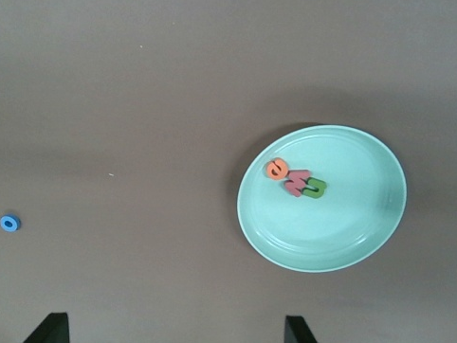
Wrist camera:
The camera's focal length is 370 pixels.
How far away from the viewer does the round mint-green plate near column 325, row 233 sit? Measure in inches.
around 18.9 in

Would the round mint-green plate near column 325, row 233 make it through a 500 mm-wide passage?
yes

